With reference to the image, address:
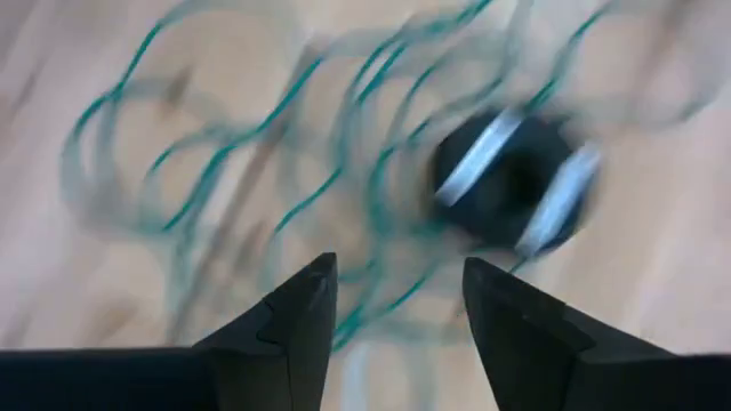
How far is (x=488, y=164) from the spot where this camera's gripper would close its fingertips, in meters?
0.071

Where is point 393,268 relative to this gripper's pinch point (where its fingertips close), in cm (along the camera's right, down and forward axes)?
(0.3, 1.4, 8.5)

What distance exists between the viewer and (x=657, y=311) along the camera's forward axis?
0.656ft

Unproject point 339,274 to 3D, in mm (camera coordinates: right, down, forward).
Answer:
(-15, 35, 193)

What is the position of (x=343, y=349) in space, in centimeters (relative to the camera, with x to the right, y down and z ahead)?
(-1.3, 7.4, 19.2)

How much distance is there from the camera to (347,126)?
0.195 meters

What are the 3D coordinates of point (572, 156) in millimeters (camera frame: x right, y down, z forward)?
(86, -21, 154)

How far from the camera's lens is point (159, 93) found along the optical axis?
192 millimetres

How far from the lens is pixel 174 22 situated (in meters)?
0.193

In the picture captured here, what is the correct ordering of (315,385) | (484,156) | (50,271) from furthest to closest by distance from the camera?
(50,271), (484,156), (315,385)

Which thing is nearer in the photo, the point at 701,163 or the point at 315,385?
the point at 315,385

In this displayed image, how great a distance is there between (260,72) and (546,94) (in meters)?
0.154

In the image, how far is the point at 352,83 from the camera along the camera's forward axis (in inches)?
7.71

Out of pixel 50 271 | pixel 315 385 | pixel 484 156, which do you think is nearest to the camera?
pixel 315 385

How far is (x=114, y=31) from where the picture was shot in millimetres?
192

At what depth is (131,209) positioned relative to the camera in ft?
0.622

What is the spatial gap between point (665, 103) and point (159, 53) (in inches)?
10.83

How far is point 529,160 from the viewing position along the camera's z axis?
0.156 metres

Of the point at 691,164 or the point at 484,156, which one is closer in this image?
the point at 484,156

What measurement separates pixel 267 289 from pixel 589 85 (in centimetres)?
20.5

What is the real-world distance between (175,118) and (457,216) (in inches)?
5.95

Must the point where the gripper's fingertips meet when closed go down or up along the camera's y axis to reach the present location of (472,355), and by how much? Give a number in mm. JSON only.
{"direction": "down", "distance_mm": 60}

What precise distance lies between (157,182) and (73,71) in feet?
0.237

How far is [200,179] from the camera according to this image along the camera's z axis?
191 millimetres

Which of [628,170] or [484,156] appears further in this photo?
[628,170]

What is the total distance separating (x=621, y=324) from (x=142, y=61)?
292 mm

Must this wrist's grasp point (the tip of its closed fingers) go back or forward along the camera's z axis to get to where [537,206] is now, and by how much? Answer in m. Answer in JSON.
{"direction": "forward", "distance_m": 0.047}
